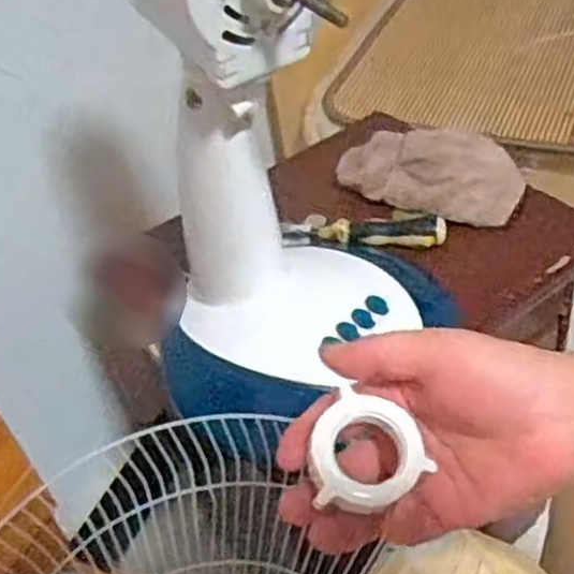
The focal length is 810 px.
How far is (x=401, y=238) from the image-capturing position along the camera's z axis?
0.730 meters

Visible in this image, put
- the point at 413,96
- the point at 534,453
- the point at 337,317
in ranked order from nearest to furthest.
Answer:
the point at 534,453 < the point at 337,317 < the point at 413,96

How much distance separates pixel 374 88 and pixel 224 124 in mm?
673

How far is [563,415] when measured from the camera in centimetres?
32.1

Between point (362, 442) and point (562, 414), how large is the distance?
0.093m

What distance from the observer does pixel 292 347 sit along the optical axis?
609mm

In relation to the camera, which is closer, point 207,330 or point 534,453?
point 534,453

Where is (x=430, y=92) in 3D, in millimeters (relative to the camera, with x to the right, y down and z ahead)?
(212, -285, 1192)

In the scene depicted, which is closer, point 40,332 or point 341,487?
point 341,487

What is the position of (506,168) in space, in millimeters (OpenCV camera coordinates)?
(207, -111, 760)

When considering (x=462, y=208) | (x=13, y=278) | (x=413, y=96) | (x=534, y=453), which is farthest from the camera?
(x=413, y=96)

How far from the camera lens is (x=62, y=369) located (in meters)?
0.993

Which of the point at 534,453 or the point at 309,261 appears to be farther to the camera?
the point at 309,261

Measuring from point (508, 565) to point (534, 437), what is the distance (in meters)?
0.194

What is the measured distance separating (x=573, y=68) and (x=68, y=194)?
2.376 feet

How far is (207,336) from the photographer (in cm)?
64.0

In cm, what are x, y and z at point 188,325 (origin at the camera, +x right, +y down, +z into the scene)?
(-8.0, 3.2, 66.0)

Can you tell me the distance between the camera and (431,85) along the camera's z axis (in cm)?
119.6

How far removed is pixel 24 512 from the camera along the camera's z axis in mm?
557

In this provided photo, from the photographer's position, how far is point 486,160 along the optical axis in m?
0.760

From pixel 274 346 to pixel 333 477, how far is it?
0.285 meters

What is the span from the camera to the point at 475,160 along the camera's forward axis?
758 mm

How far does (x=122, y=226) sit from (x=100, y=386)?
8.07 inches
